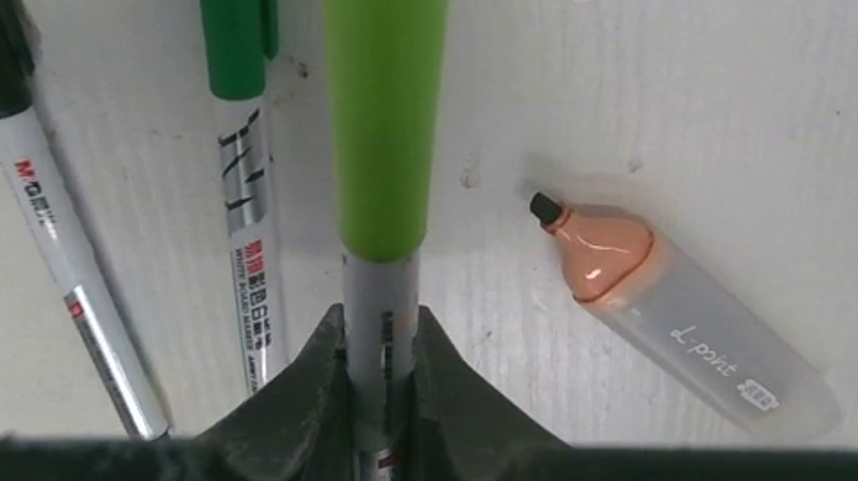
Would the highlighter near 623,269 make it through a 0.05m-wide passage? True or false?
True
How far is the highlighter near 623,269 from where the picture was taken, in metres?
0.150m
